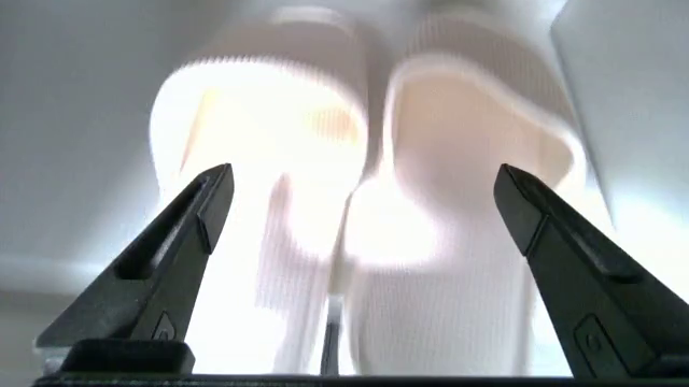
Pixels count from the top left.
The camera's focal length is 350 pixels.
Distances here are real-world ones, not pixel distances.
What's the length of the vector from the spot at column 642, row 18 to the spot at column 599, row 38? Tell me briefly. About 2.5 cm.
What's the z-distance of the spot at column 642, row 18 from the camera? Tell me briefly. 21.3 cm from the camera.
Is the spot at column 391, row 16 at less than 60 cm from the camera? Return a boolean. True
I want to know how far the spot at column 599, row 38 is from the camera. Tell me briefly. About 23.6 cm from the camera.
